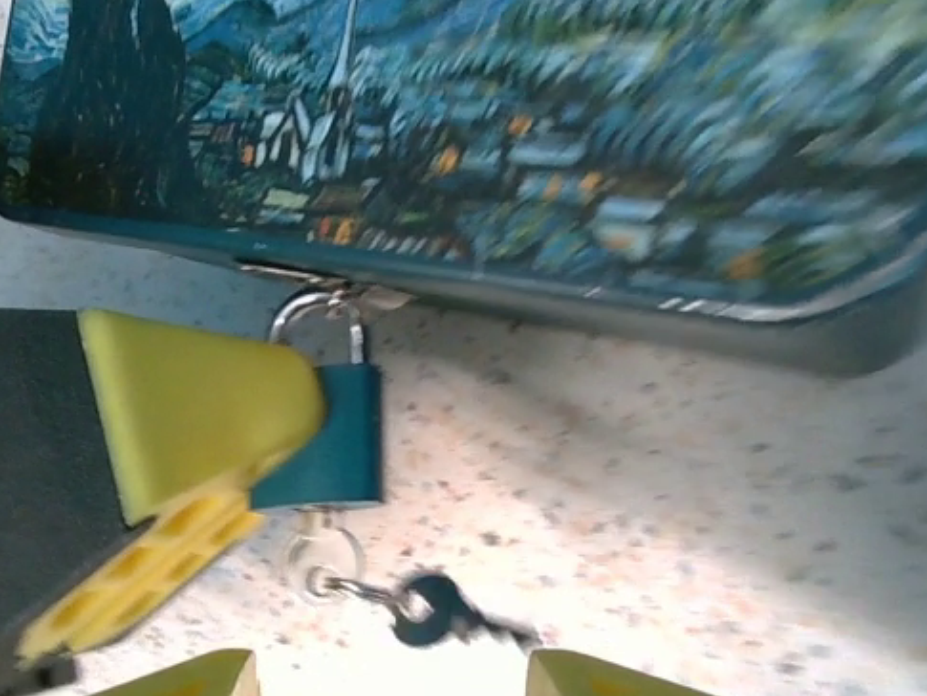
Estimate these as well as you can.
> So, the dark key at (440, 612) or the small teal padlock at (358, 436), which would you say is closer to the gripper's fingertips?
the small teal padlock
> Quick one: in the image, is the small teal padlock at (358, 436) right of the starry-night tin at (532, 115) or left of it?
left
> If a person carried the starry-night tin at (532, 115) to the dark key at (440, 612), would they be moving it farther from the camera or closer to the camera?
farther
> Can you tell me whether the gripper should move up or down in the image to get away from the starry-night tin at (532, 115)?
down
